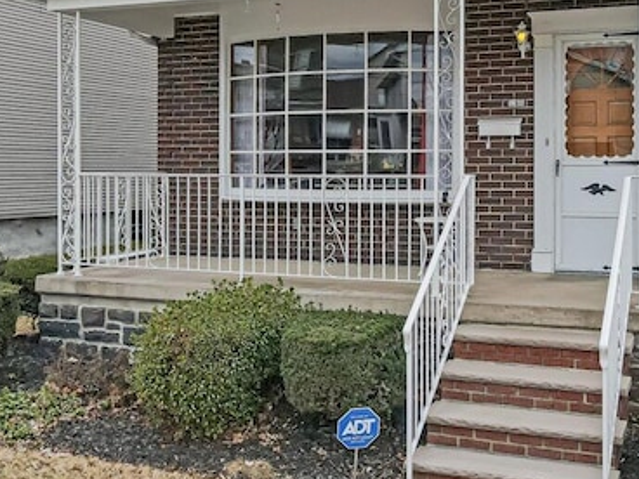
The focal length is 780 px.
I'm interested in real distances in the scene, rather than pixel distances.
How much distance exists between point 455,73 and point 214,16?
9.12ft

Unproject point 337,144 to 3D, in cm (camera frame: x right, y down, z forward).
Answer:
(18, -93, 762)

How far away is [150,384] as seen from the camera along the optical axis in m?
5.14

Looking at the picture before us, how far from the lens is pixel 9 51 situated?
46.1ft

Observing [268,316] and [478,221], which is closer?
[268,316]

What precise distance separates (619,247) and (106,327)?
4.44 meters

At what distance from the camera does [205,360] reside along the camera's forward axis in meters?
5.01

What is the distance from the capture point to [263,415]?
5395mm

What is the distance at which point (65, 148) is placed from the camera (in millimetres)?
7234

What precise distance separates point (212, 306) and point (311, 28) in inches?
130

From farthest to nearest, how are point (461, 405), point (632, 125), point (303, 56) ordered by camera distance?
point (303, 56) → point (632, 125) → point (461, 405)

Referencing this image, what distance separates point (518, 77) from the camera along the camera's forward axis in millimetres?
6659

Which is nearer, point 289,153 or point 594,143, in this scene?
point 594,143

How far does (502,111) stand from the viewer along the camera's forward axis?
673 cm

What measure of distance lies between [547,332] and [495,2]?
3229mm

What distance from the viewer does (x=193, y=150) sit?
8.23 meters

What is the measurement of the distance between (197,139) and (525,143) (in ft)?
11.3

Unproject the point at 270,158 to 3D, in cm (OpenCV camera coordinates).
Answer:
(-49, -82, 797)

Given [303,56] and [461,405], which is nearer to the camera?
[461,405]

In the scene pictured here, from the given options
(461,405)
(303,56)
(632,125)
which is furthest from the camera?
(303,56)

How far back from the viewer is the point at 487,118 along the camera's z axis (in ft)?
22.2

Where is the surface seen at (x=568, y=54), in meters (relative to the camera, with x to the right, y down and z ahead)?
(2.18, -1.62, 6.54)

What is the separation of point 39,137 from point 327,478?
1178cm
